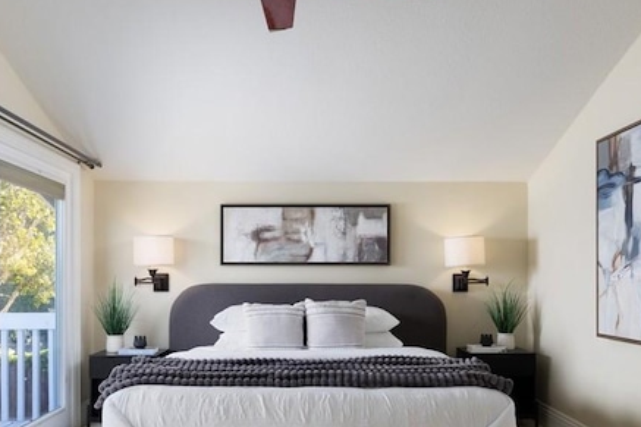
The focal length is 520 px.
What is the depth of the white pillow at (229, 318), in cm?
411.7
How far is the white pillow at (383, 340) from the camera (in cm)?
400.8
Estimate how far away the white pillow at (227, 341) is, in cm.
397.8
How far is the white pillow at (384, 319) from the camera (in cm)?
410.2
